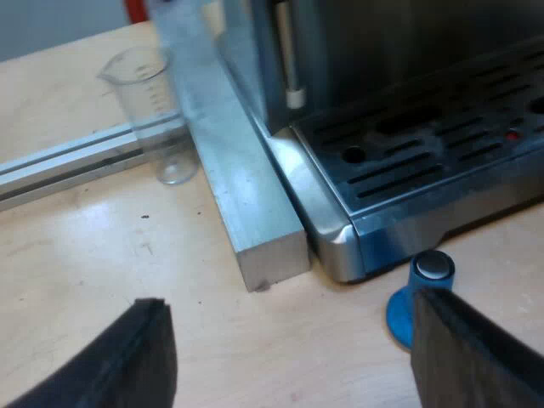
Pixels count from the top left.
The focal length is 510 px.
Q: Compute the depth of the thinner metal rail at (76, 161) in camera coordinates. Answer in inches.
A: 19 inches
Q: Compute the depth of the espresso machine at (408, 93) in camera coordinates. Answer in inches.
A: 17 inches
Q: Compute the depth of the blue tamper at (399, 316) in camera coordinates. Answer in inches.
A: 14 inches
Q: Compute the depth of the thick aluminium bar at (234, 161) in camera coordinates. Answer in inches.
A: 16 inches
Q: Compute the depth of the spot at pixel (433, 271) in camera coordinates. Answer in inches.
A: 12 inches
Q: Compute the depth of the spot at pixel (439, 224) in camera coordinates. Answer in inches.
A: 14 inches
